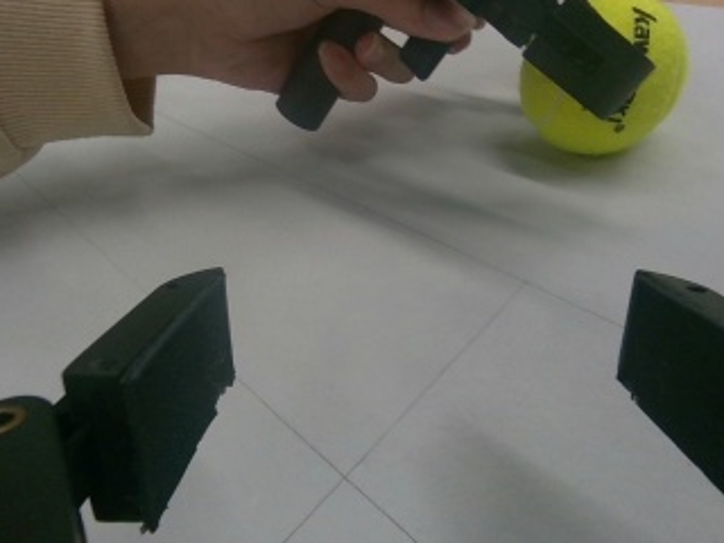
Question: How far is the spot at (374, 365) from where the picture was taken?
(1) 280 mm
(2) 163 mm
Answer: (2) 163 mm

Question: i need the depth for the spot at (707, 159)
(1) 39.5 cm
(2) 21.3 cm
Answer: (2) 21.3 cm

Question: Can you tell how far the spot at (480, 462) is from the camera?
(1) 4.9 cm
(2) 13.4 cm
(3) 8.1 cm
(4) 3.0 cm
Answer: (2) 13.4 cm

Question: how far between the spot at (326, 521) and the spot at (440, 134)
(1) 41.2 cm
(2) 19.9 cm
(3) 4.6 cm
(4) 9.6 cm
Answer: (2) 19.9 cm

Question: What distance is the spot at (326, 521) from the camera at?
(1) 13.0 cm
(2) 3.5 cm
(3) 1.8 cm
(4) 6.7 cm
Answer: (1) 13.0 cm

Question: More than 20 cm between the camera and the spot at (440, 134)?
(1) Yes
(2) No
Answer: (1) Yes

